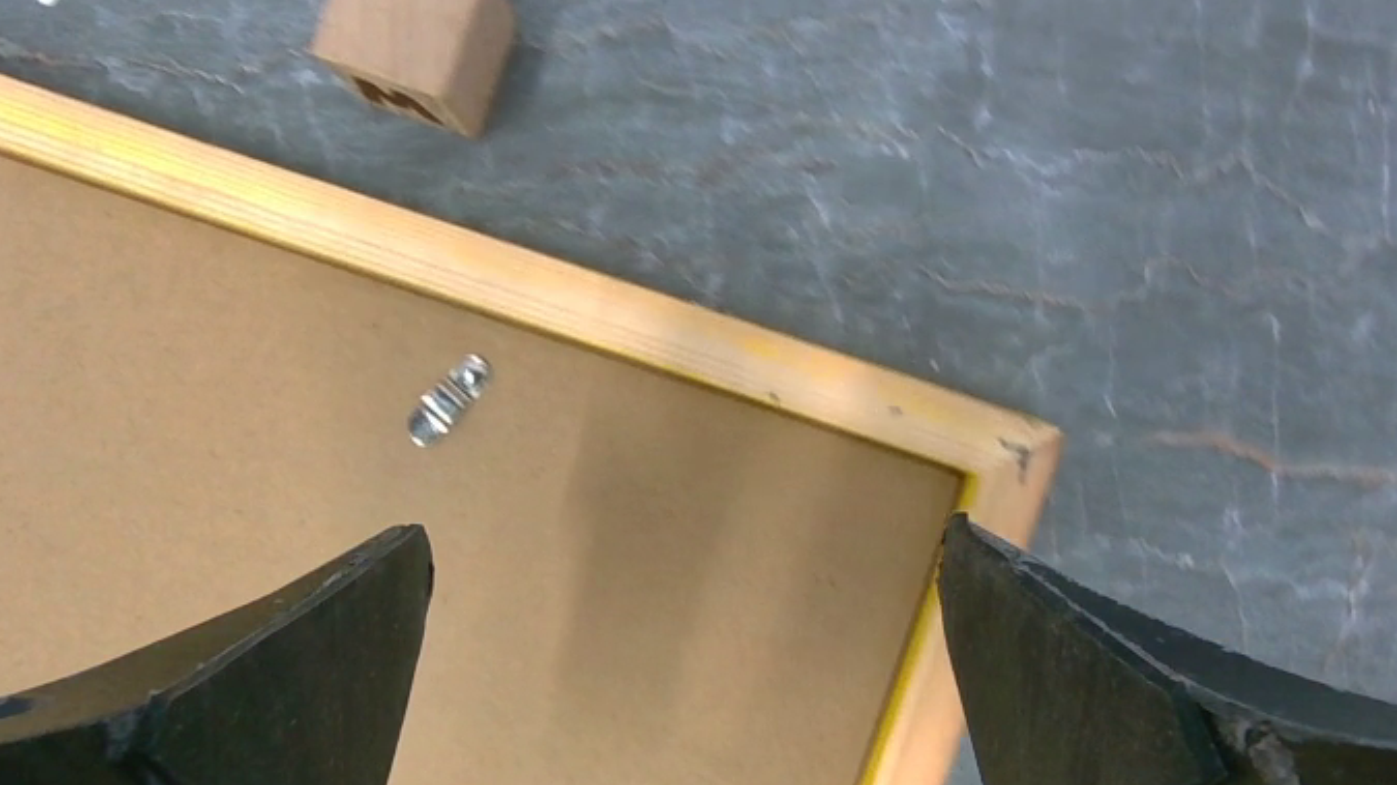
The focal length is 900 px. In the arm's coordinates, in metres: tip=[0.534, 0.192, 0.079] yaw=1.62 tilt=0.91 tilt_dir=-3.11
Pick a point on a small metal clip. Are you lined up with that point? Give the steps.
Small metal clip: pixel (441, 406)
Going straight down, the gripper lands at: (679, 517)
Gap right in the picture ≈ -0.056 m
Gap up in the picture ≈ 0.027 m
Picture right, in the arm's axes = (cos(yaw), sin(yaw)) = (cos(1.62), sin(1.62)) = (-0.049, 0.999)
Picture up, in the arm's axes = (-sin(yaw), cos(yaw)) = (-0.999, -0.049)
Move = gap right · picture right + gap up · picture up = -0.056 · (-0.049, 0.999) + 0.027 · (-0.999, -0.049) = (-0.024, -0.057) m
Goal = tip + move = (0.534, 0.192) + (-0.024, -0.057) = (0.510, 0.135) m
Length of the move = √((-0.024)² + (-0.057)²) = 0.062 m
Lined up (within 0.02 m)? 0.062 ≥ 0.02, so no
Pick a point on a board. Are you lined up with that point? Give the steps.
Board: pixel (143, 326)
Going straight down, the gripper lands at: (679, 517)
Gap right in the picture ≈ -0.127 m
Gap up in the picture ≈ 0.046 m
Picture right, in the arm's axes = (cos(yaw), sin(yaw)) = (cos(1.62), sin(1.62)) = (-0.049, 0.999)
Picture up, in the arm's axes = (-sin(yaw), cos(yaw)) = (-0.999, -0.049)
Move = gap right · picture right + gap up · picture up = -0.127 · (-0.049, 0.999) + 0.046 · (-0.999, -0.049) = (-0.040, -0.129) m
Goal = tip + move = (0.534, 0.192) + (-0.040, -0.129) = (0.494, 0.063) m
Length of the move = √((-0.040)² + (-0.129)²) = 0.135 m
Lined up (within 0.02 m)? 0.135 ≥ 0.02, so no
